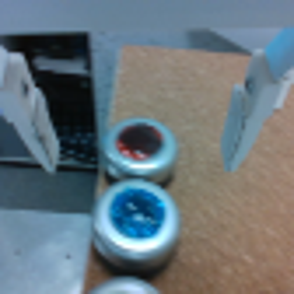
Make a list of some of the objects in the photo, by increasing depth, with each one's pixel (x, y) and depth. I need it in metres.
round silver tin: [134, 222], 0.269 m
round silver tin: [134, 148], 0.321 m

